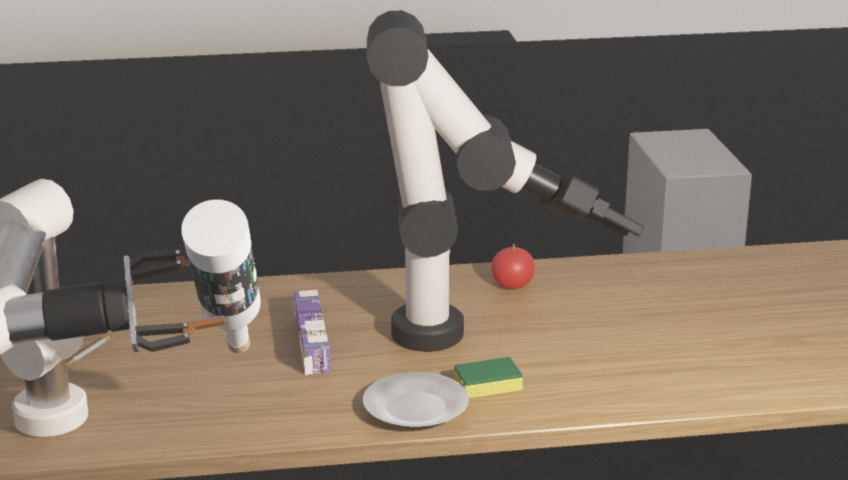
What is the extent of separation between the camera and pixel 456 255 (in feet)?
14.38

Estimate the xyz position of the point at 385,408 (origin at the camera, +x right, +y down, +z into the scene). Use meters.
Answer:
(-0.055, 0.239, 2.032)

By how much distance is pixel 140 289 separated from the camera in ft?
7.86

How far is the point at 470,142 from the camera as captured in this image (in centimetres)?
207.7

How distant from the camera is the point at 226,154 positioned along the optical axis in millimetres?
5488

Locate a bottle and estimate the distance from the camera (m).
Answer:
(223, 267), 1.666 m

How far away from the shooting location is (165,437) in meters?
1.97

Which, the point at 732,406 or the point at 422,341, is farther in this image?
the point at 422,341

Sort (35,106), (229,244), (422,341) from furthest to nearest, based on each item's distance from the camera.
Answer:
(35,106) > (422,341) > (229,244)

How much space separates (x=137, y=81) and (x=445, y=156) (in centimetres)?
250.3

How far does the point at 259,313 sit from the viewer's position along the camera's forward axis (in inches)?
91.09

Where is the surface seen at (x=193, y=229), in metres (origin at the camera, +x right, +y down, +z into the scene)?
(-0.267, -0.012, 1.658)

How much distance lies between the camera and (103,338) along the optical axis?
7.290ft

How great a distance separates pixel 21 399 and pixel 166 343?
0.37 meters

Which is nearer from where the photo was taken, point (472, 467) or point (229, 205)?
point (229, 205)

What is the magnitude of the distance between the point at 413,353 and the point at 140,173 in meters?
3.31

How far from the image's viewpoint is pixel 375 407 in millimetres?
2020

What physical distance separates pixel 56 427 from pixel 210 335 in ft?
1.13

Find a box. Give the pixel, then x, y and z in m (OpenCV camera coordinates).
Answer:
(311, 332), at (-0.170, 0.140, 2.164)
